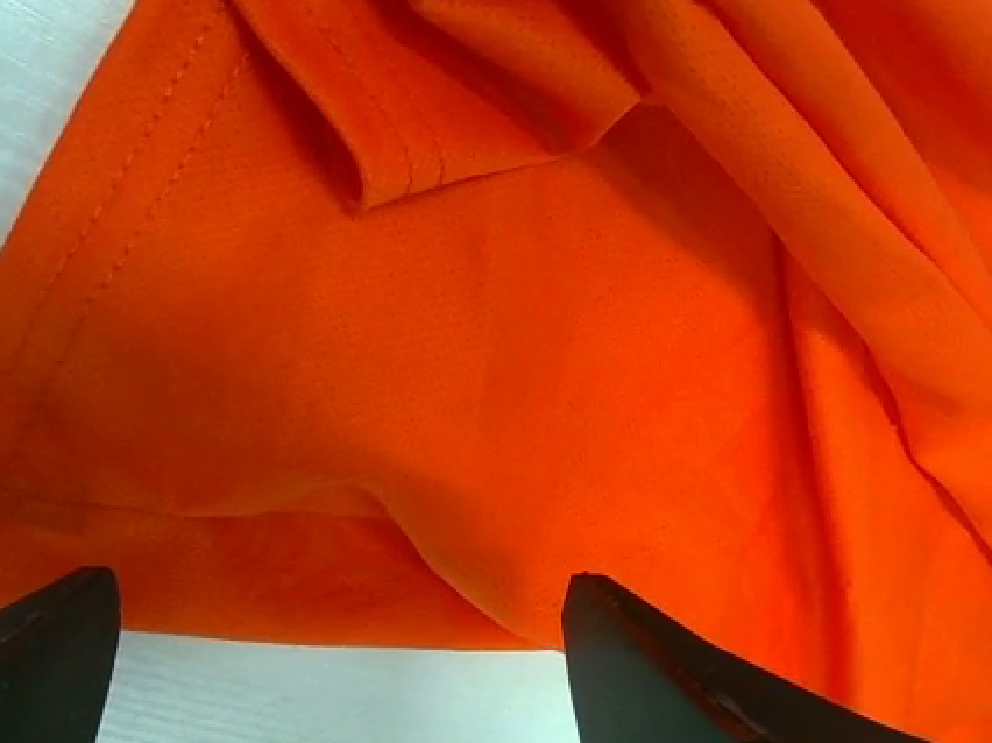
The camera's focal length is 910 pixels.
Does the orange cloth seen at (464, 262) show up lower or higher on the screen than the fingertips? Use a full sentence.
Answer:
In the camera image, the orange cloth seen at (464, 262) appears higher than the fingertips.
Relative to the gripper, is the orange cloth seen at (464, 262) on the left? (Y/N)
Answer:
N
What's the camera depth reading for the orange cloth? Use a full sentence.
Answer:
The camera's distance to the orange cloth comes out to 16 cm.
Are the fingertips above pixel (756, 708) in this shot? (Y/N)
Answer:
Y.
